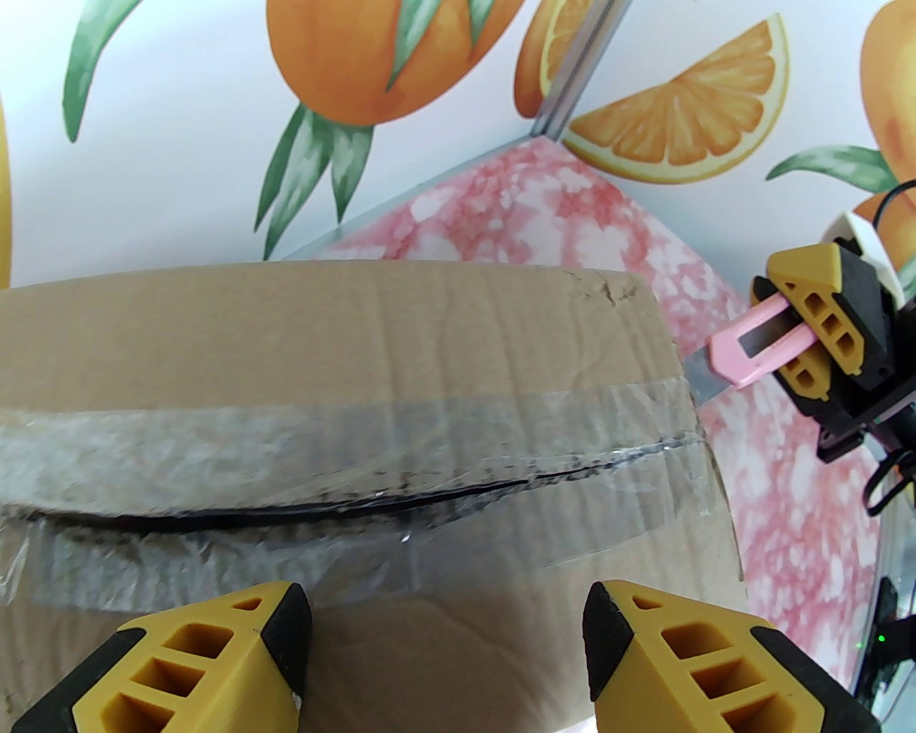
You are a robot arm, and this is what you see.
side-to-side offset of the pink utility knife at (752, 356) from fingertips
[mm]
Roughly 125 millimeters to the right for the pink utility knife at (752, 356).
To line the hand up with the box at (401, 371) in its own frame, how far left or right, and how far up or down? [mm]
The alignment correction needed for the box at (401, 371) in the tool frame is 4 millimeters to the left and 24 millimeters up.
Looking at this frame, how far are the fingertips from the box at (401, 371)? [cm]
approx 5.7 centimeters
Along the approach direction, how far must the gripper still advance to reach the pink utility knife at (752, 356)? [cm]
Looks like 7.4 centimeters.
